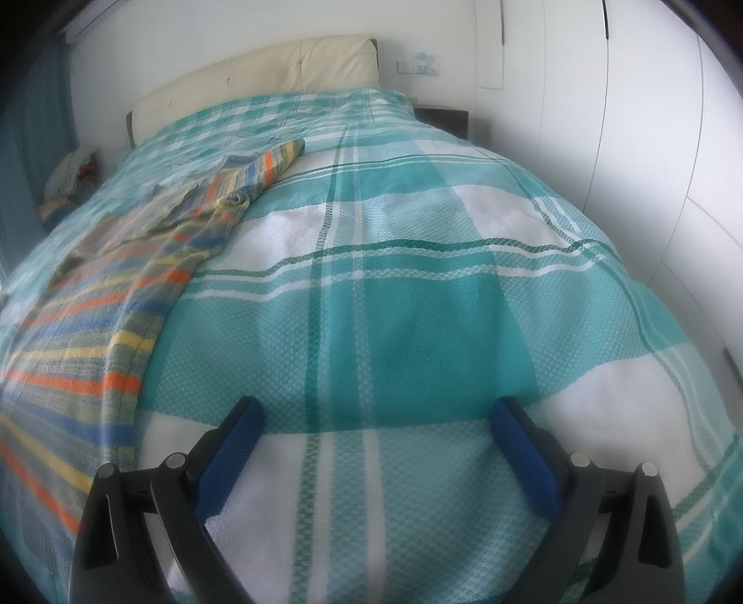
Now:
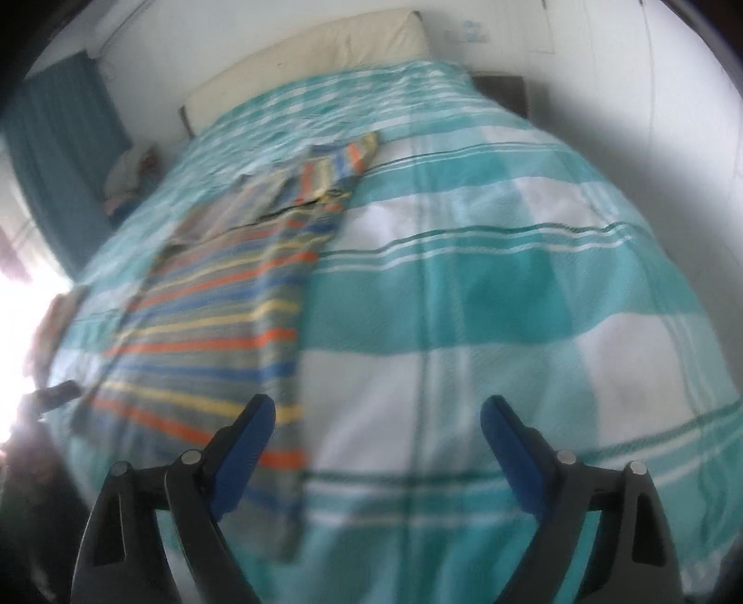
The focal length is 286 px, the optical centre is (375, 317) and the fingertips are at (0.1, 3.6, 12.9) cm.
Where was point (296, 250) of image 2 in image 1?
[169, 267]
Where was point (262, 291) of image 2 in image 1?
[120, 317]
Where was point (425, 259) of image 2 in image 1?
[321, 288]
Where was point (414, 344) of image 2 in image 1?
[295, 415]
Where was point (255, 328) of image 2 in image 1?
[103, 368]
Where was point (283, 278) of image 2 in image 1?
[143, 301]
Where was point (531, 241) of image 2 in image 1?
[478, 262]
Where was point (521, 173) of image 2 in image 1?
[463, 181]
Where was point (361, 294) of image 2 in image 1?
[230, 334]
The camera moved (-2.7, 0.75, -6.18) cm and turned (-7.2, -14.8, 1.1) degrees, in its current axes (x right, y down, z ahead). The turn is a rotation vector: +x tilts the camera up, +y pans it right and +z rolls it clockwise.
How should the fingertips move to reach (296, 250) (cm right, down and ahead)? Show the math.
In image 1: (169, 267)
Lens distortion: too large to triangulate
Depth ≈ 24.6 cm
Right of the camera ≈ -7.2 cm
Down from the camera ≈ -6.0 cm
Offset = (right, down, depth) − fingertips = (-7.2, -6.0, 24.6) − (0.1, 3.6, 12.9) = (-7.3, -9.6, 11.7) cm
Between the fingers? no
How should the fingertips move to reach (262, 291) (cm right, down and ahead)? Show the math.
In image 1: (120, 317)
Lens distortion: too large to triangulate
Depth ≈ 22.4 cm
Right of the camera ≈ -9.4 cm
Down from the camera ≈ -2.2 cm
Offset = (right, down, depth) − fingertips = (-9.4, -2.2, 22.4) − (0.1, 3.6, 12.9) = (-9.5, -5.8, 9.5) cm
Between the fingers? no
